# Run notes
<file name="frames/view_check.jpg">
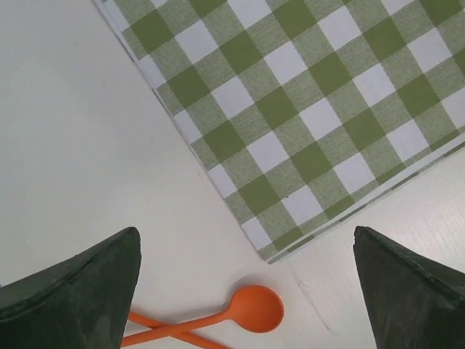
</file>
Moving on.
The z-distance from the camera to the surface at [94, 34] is 29.3 centimeters.
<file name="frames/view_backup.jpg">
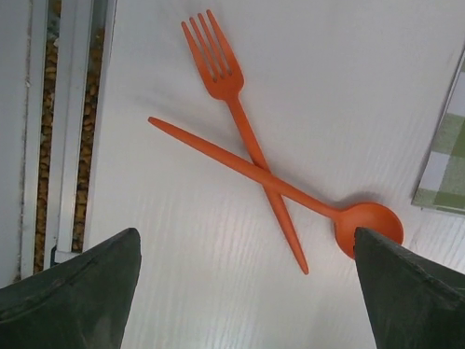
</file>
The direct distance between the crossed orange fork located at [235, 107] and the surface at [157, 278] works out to 13.2 centimeters.
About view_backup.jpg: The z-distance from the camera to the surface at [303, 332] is 26.9 centimeters.
